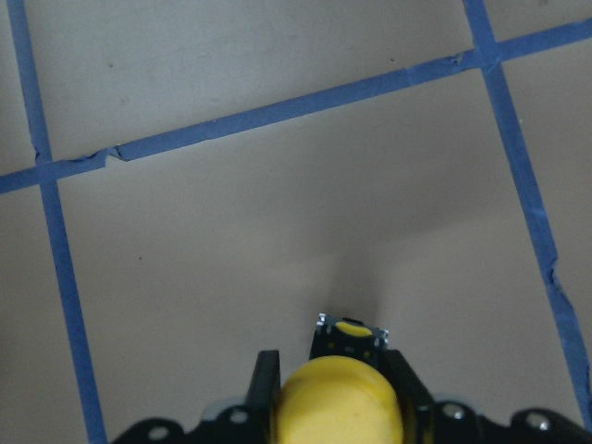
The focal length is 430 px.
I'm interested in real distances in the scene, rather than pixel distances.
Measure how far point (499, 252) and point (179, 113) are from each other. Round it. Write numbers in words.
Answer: eighteen centimetres
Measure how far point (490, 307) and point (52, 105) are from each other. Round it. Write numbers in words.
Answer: twenty-five centimetres
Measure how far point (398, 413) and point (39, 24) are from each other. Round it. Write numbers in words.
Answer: twenty-seven centimetres
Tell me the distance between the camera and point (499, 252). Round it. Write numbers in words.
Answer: twenty-one centimetres
